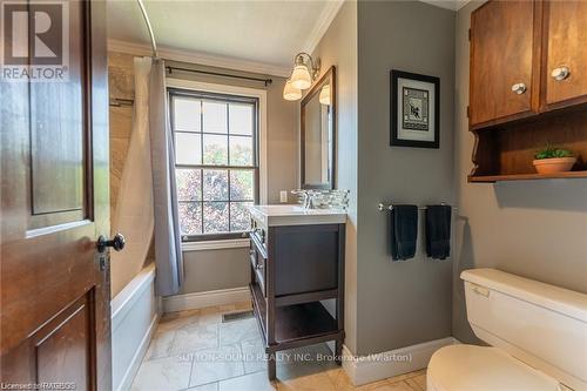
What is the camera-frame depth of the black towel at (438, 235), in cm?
154.4
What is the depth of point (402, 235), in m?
1.469
